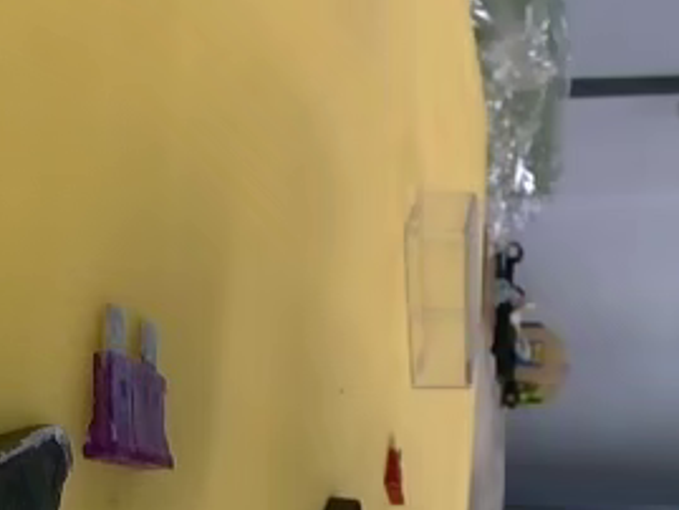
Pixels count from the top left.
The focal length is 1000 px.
Relative to the camera, the spot at column 79, row 99 sits at a depth of 11.7 cm.
A string stretched from the spot at column 319, row 448 to the spot at column 16, row 183 would measure 15.2 cm.
The spot at column 51, row 26 appears at a camera distance of 11.2 cm.
The range from the camera to the spot at column 526, row 23 is 68.9 cm.
The actual distance between the spot at column 526, row 23 and the spot at column 51, row 26 is close to 61.2 cm.
